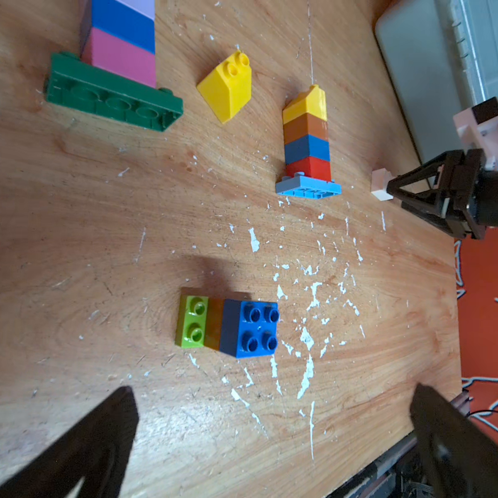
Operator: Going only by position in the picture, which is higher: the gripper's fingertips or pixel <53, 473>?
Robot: the gripper's fingertips
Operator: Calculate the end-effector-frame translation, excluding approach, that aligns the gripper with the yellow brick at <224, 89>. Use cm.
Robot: 3.4 centimeters left, 8.9 centimeters up
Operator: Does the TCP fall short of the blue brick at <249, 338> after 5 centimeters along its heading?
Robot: yes
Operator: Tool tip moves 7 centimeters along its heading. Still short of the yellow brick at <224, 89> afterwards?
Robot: yes
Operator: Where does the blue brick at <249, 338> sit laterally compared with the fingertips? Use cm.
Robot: 1.3 centimeters left
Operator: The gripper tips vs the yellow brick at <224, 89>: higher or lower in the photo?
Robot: lower
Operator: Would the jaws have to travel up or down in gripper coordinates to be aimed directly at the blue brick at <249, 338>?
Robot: down
